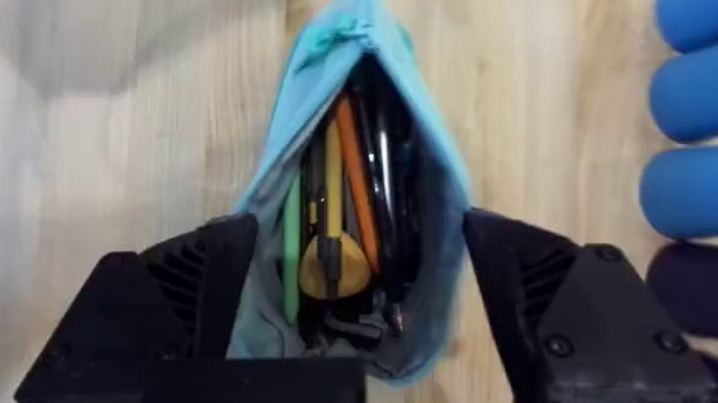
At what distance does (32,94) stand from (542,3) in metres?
0.359

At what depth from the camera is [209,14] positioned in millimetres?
294

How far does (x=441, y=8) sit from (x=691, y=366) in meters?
0.291

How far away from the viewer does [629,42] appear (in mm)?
363

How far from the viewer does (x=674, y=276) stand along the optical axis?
0.336 m

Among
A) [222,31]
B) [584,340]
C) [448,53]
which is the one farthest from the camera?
[448,53]

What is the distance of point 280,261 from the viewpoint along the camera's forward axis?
0.884 ft

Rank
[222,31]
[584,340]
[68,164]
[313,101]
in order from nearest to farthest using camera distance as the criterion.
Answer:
[584,340], [313,101], [68,164], [222,31]

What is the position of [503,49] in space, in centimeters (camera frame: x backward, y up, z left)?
(-33.9, 11.5, -10.9)

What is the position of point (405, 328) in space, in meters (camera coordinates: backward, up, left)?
(-0.255, -0.071, -0.026)

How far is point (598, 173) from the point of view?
0.350m

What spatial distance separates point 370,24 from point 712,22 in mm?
291

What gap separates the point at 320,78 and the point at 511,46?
0.622ft

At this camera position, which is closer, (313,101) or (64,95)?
(313,101)

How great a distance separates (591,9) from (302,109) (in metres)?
0.277

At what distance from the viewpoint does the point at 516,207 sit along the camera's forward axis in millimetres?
334

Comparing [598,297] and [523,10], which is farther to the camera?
[523,10]

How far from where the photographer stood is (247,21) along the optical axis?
0.981 ft

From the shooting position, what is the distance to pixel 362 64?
0.860 ft

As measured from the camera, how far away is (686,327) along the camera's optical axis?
335 millimetres

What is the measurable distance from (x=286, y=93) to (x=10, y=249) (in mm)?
187

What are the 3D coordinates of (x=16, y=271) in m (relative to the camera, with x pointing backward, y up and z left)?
(-0.264, -0.041, 0.200)

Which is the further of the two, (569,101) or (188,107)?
(569,101)
